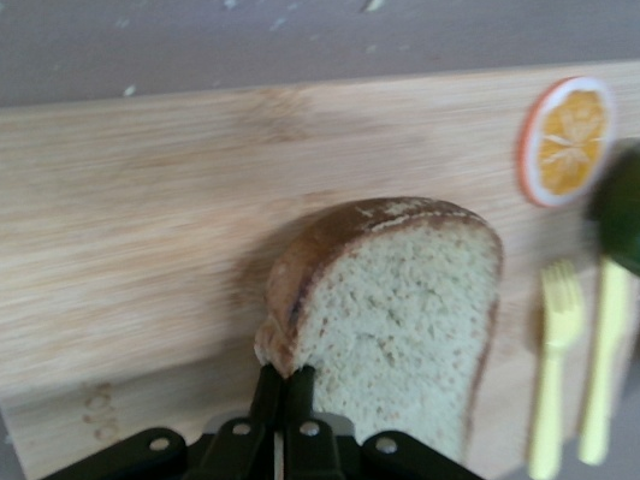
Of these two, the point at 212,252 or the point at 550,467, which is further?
the point at 550,467

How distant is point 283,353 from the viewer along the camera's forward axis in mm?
150

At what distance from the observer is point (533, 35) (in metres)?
0.199

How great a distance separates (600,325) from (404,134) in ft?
0.612

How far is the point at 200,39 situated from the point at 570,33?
0.549 feet

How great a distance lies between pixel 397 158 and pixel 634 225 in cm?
11.1

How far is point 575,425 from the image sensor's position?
30.4 cm

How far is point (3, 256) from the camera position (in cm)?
12.9

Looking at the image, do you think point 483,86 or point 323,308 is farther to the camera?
point 483,86

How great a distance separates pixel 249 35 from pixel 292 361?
10.6cm

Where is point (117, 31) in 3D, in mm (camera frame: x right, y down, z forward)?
(-59, -61, 134)

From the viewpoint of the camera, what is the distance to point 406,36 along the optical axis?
17.3cm

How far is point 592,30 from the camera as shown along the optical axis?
212mm

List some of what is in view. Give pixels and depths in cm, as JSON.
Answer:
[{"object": "wooden cutting board", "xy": [113, 213], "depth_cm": 13.7}, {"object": "orange slice", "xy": [567, 138], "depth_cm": 20.2}]

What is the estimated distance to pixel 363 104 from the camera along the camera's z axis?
0.160 metres

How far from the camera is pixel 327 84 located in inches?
6.11

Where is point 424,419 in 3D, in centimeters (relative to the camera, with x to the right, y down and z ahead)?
(4.5, 7.7, 20.1)

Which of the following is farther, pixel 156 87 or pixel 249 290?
pixel 249 290
